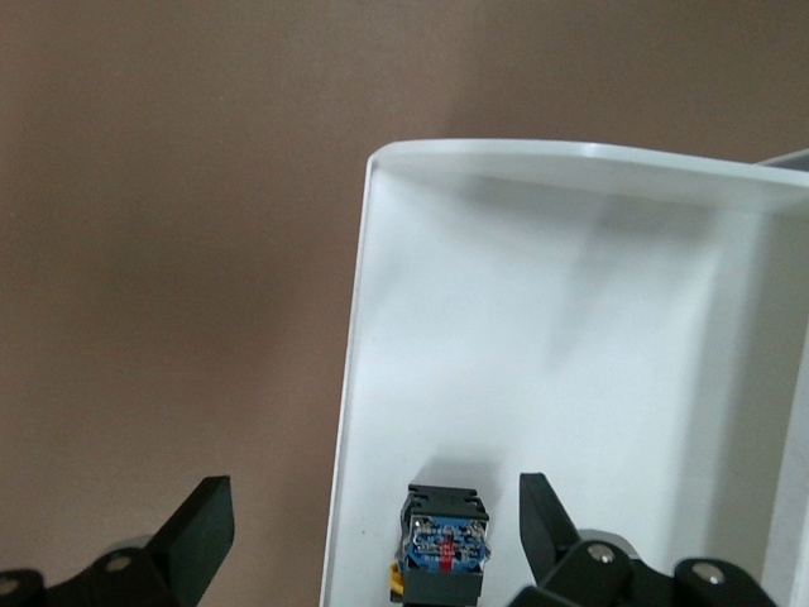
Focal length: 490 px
<question>Exercise: find the lateral displacement from the fingertips to the button at (443, 538). In millimetres, please. Answer in JSON. Count right as positive.</question>
<answer>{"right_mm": 26}</answer>
<question>How far is the button at (443, 538) in front of your fingers, counting only the direction they point? In millimetres, please. Answer in JSON.</question>
<answer>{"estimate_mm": 38}</answer>
